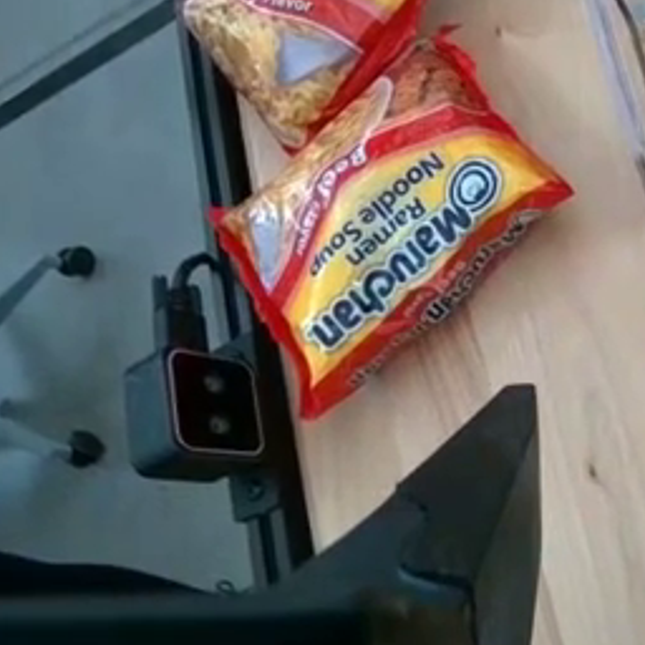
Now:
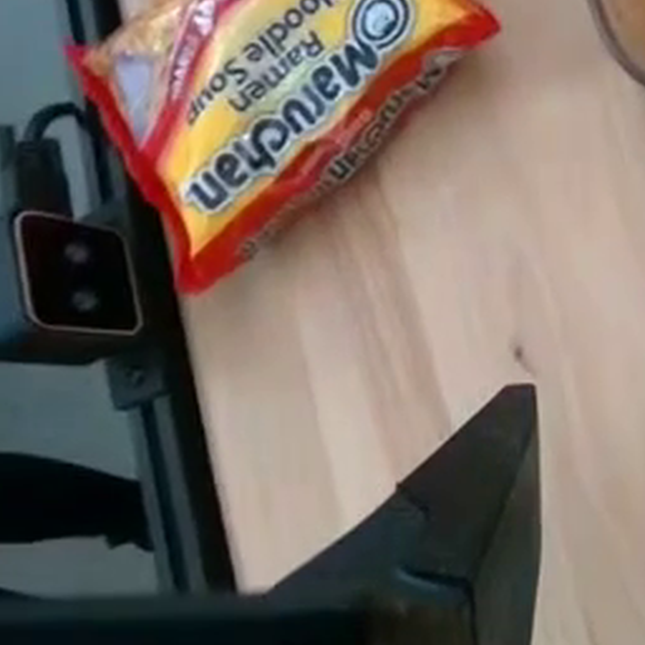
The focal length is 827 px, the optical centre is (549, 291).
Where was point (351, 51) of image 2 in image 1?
[448, 213]
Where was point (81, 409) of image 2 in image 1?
[166, 522]
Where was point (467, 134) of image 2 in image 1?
[545, 279]
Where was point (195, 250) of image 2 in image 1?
[314, 382]
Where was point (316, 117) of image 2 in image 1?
[417, 267]
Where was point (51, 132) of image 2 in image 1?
[193, 280]
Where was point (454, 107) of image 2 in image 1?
[534, 256]
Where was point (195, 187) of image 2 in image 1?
[315, 328]
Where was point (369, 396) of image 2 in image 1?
hidden
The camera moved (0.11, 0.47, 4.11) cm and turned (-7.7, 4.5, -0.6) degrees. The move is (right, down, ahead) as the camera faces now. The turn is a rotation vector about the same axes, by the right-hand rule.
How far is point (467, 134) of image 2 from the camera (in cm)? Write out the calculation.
In image 1: (545, 279)
Lens distortion: small
With the camera's turn undone = (545, 279) rotated by (7.7, -4.5, 0.6) degrees = (480, 166)
Disparity in y = 166 - 134 = 32 px
Pixels from centre = 166 - 291 = -125 px
Depth = (focal length × move down - pixels from centre × move ahead) / disparity = (827 × 0.47 - (-125) × 4.11) / 32 = (388.69 - (-513.75)) / 32 = 902.44 / 32 = 28.2 cm
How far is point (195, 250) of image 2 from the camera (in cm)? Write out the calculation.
In image 1: (314, 382)
Lens distortion: small
With the camera's turn undone = (314, 382) rotated by (7.7, -4.5, 0.6) degrees = (243, 268)
Disparity in x = 243 - 195 = 48 px
Pixels from centre = 243 - 549 = -306 px
Depth = (focal length × move right - pixels from centre × move ahead) / disparity = (827 × 0.11 - (-306) × 4.11) / 48 = (90.97 - (-1257.66)) / 48 = 1348.63 / 48 = 28.1 cm
